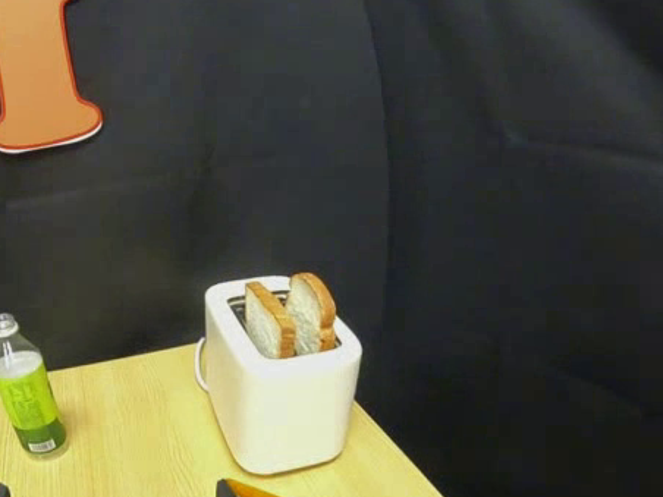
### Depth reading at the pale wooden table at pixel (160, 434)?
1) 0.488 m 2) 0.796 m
1

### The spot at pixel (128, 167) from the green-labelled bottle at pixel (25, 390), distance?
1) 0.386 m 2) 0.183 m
1

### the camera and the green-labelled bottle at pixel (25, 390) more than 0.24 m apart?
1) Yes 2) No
1

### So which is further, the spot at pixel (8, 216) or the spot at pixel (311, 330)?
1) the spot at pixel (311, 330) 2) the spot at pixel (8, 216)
2

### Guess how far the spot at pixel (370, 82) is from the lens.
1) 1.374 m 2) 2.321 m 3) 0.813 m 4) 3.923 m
3

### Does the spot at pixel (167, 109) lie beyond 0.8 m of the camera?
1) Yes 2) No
2

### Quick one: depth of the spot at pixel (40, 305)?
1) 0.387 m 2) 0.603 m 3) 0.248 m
2

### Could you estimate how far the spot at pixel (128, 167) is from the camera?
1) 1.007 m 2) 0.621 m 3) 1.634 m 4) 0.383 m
2

